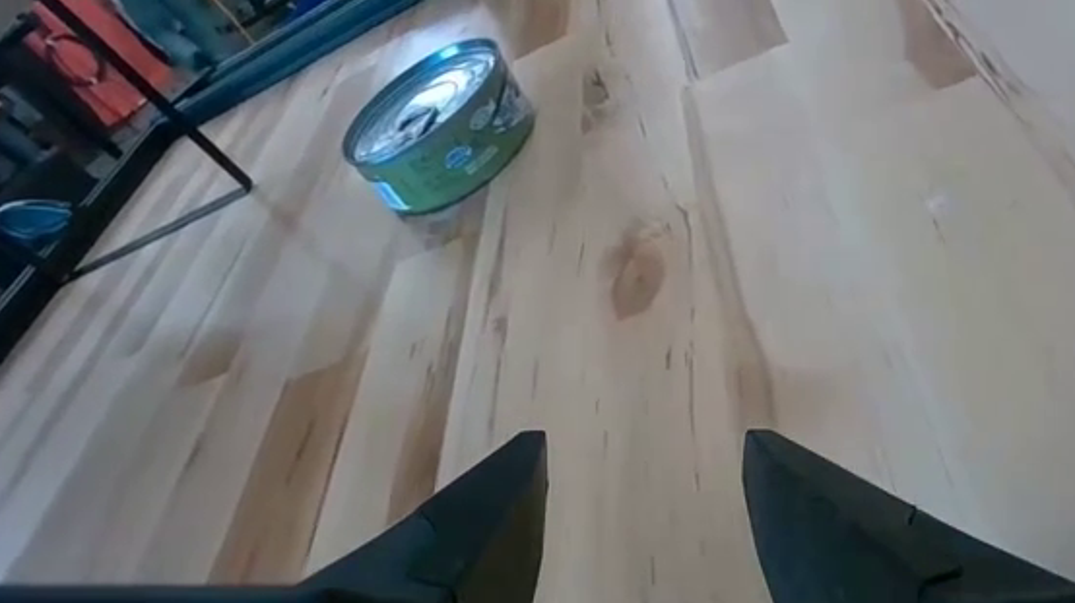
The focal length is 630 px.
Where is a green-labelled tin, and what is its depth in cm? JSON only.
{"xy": [437, 125], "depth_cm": 25.7}
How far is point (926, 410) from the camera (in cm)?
13.1
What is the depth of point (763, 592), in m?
0.12
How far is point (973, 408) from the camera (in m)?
0.13
